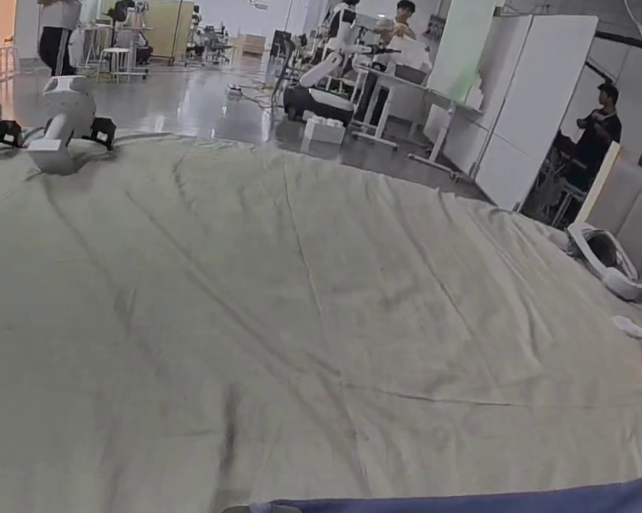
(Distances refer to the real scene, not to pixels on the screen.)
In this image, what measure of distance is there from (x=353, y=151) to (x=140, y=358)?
3328 mm

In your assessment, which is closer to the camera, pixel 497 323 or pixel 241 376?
pixel 241 376

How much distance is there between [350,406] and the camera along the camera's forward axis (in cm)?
33.4

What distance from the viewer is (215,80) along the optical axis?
5.27 m

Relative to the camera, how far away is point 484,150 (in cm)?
351.8

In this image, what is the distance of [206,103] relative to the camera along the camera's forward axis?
4031 millimetres

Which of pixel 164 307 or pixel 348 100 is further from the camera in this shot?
pixel 348 100

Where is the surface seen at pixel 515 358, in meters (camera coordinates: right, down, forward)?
(0.268, 0.126, 0.491)

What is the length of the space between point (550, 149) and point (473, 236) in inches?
89.95

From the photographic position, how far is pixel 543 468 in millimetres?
336

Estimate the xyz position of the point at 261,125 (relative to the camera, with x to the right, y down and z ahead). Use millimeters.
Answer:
(-516, -1243, 3613)

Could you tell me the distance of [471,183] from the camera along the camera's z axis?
3.71 metres

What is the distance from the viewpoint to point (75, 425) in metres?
0.23

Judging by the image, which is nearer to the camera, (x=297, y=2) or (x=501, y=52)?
(x=501, y=52)

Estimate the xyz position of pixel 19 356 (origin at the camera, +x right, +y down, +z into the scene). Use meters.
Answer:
(-0.255, 0.075, 0.264)

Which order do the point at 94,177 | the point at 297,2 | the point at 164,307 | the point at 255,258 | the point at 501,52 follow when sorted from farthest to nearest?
the point at 297,2 → the point at 501,52 → the point at 94,177 → the point at 255,258 → the point at 164,307

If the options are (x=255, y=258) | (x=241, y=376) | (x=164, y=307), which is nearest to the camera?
(x=241, y=376)

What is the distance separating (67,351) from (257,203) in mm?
425

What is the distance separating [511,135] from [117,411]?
352.3 cm

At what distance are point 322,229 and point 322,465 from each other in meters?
0.41

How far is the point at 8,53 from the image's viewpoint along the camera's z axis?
451.3 centimetres

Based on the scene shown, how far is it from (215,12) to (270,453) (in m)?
7.34

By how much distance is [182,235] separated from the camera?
50.7 centimetres
